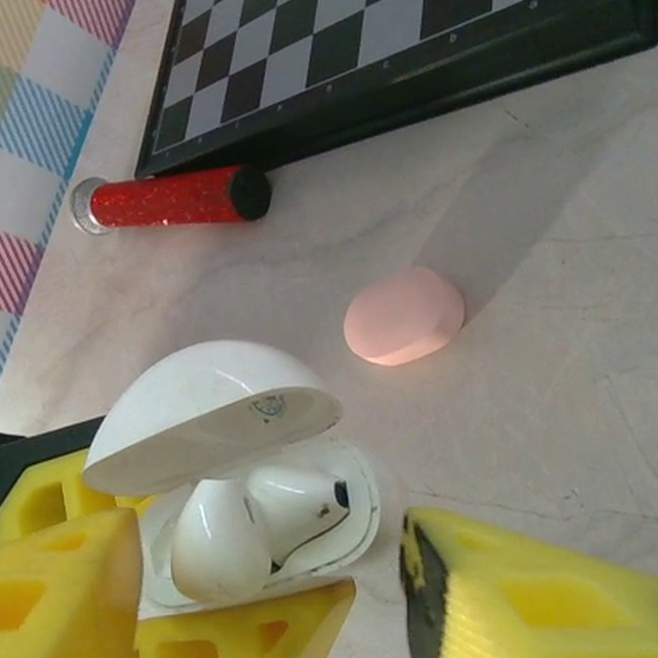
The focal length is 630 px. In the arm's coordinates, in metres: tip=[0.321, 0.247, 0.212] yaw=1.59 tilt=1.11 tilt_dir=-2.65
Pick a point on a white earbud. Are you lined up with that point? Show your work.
White earbud: at (243, 534)
Where the gripper would land, going straight down: (333, 547)
Gap right in the image ≈ -0.011 m
Gap up in the image ≈ 0.002 m
Image right, in the arm's axes = (cos(yaw), sin(yaw)) = (cos(1.59), sin(1.59)) = (-0.019, 1.000)
Image up, in the arm's axes = (-sin(yaw), cos(yaw)) = (-1.000, -0.019)
Move = gap right · image right + gap up · image up = -0.011 · (-0.019, 1.000) + 0.002 · (-1.000, -0.019) = (-0.002, -0.011) m
New position = tip + move = (0.321, 0.247) + (-0.002, -0.011) = (0.319, 0.236) m
Distance to move = √((-0.002)² + (-0.011)²) = 0.011 m
Lined up (within 0.02 m)? 0.011 < 0.02, so yes
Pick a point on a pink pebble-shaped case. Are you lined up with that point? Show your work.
Pink pebble-shaped case: at (404, 315)
Where the gripper would land, going straight down: (333, 547)
Gap right in the image ≈ -0.069 m, after correcting for the viewing angle (in raw pixels, the point is right of the landing spot)
Gap up in the image ≈ 0.119 m
Image right, in the arm's axes = (cos(yaw), sin(yaw)) = (cos(1.59), sin(1.59)) = (-0.019, 1.000)
Image up, in the arm's axes = (-sin(yaw), cos(yaw)) = (-1.000, -0.019)
Move = gap right · image right + gap up · image up = -0.069 · (-0.019, 1.000) + 0.119 · (-1.000, -0.019) = (-0.118, -0.071) m
New position = tip + move = (0.321, 0.247) + (-0.118, -0.071) = (0.203, 0.176) m
Distance to move = √((-0.118)² + (-0.071)²) = 0.138 m
Lined up (within 0.02 m)? 0.138 ≥ 0.02, so no
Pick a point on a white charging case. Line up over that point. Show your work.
White charging case: at (211, 406)
Where the gripper would land, going straight down: (333, 547)
Gap right in the image ≈ -0.002 m
Gap up in the image ≈ 0.019 m
Image right, in the arm's axes = (cos(yaw), sin(yaw)) = (cos(1.59), sin(1.59)) = (-0.019, 1.000)
Image up, in the arm's axes = (-sin(yaw), cos(yaw)) = (-1.000, -0.019)
Move = gap right · image right + gap up · image up = -0.002 · (-0.019, 1.000) + 0.019 · (-1.000, -0.019) = (-0.019, -0.002) m
New position = tip + move = (0.321, 0.247) + (-0.019, -0.002) = (0.302, 0.245) m
Distance to move = √((-0.019)² + (-0.002)²) = 0.019 m
Already lined up (within 0.02 m)? 0.019 < 0.02, so yes
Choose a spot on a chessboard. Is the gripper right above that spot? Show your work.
Chessboard: at (395, 15)
Where the gripper would land, going straight down: (333, 547)
Gap right in the image ≈ -0.039 m, after correcting for the viewing angle (in raw pixels, the point is right of the landing spot)
Gap up in the image ≈ 0.285 m
Image right, in the arm's axes = (cos(yaw), sin(yaw)) = (cos(1.59), sin(1.59)) = (-0.019, 1.000)
Image up, in the arm's axes = (-sin(yaw), cos(yaw)) = (-1.000, -0.019)
Move = gap right · image right + gap up · image up = -0.039 · (-0.019, 1.000) + 0.285 · (-1.000, -0.019) = (-0.284, -0.044) m
New position = tip + move = (0.321, 0.247) + (-0.284, -0.044) = (0.037, 0.203) m
Distance to move = √((-0.284)² + (-0.044)²) = 0.287 m
Lined up (within 0.02 m)? 0.287 ≥ 0.02, so no
